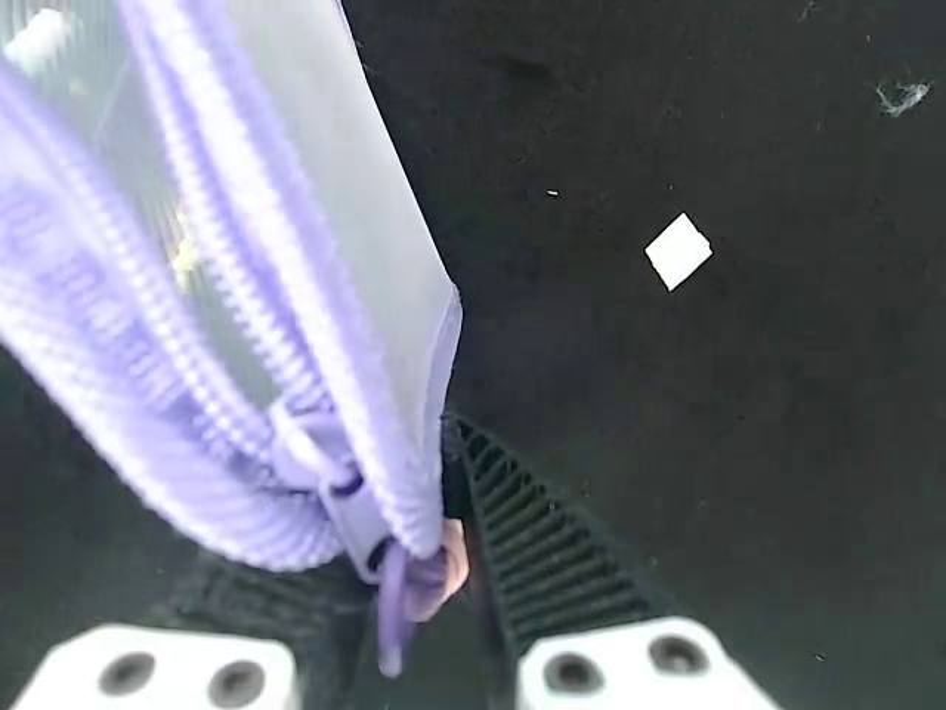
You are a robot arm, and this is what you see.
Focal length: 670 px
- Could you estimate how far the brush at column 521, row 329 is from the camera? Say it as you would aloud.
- No brush in this image.
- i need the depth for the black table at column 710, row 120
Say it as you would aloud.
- Twenty-seven centimetres.
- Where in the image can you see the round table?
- No round table visible.
